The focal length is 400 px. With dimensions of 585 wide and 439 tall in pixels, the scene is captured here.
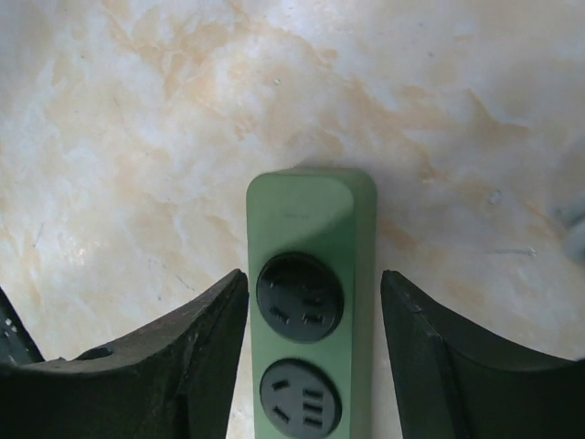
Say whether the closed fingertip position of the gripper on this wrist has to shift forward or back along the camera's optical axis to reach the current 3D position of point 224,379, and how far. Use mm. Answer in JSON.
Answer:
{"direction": "back", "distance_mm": 36}

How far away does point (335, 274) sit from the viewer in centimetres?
14.7

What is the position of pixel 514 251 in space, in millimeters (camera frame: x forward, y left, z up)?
(145, -86, -13)

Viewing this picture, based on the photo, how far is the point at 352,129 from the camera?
16.3 centimetres

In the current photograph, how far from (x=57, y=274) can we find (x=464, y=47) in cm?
26.0

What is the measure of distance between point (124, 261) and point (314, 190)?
0.14 metres

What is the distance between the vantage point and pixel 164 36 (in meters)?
0.19

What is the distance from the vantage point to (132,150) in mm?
214

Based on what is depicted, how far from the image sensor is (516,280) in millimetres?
146

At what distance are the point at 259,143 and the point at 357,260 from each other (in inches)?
2.90

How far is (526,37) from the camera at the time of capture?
131mm

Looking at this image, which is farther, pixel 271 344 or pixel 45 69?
pixel 45 69

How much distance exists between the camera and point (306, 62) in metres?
0.17

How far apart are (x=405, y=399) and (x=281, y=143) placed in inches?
4.59

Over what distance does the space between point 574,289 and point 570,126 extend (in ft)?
0.20

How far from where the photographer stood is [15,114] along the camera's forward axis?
0.25 meters

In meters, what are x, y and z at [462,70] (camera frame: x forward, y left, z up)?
(0.142, -0.064, 0.055)

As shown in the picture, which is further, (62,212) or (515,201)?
(62,212)

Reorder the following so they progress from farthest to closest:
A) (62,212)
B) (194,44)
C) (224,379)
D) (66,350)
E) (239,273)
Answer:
(66,350) → (62,212) → (194,44) → (239,273) → (224,379)

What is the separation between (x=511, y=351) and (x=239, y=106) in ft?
0.49

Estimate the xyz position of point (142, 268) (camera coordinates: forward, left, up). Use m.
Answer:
(0.227, 0.083, -0.027)

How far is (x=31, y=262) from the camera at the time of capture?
26.6 centimetres

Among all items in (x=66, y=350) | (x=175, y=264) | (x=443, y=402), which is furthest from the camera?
(x=66, y=350)

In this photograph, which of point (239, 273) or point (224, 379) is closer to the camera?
point (224, 379)

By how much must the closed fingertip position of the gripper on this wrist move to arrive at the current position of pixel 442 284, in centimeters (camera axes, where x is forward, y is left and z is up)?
(1.0, -5.3, -0.6)

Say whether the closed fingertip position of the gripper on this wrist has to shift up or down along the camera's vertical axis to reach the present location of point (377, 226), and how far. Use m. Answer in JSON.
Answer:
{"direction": "up", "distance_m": 0.019}

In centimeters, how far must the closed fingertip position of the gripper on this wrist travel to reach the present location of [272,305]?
2.3
